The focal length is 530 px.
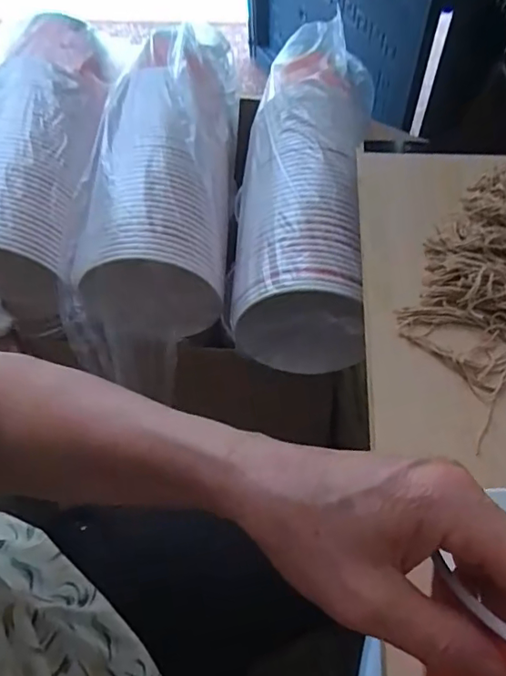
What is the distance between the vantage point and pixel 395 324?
0.46 m

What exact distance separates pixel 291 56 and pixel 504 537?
0.79m

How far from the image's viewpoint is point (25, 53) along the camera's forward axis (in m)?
0.76

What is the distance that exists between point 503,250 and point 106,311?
42.0cm

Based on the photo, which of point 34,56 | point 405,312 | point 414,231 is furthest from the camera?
point 34,56

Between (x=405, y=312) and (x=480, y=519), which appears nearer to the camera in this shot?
(x=480, y=519)

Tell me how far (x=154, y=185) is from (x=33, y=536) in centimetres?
39.5

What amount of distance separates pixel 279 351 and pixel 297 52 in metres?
0.46

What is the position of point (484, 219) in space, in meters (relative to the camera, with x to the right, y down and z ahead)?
(0.227, -0.115, 0.515)

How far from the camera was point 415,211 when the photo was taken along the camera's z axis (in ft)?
1.72

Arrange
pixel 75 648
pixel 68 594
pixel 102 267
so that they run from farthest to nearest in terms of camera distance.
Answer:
pixel 102 267 > pixel 68 594 > pixel 75 648

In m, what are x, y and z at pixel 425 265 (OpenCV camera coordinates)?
(0.162, -0.066, 0.490)

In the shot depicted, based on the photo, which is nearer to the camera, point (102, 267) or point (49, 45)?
point (102, 267)

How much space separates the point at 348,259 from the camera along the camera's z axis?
1.836ft

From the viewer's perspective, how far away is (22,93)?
71.1cm

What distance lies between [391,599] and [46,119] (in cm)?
69.6

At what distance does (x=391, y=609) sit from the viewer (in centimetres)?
17.8

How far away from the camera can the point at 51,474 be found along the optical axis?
0.30 m

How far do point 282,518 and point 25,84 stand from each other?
719 mm

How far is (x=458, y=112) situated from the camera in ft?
4.90

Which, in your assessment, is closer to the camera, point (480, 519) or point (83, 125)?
point (480, 519)

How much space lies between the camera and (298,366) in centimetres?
65.4

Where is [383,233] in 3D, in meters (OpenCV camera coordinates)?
(0.129, -0.101, 0.521)
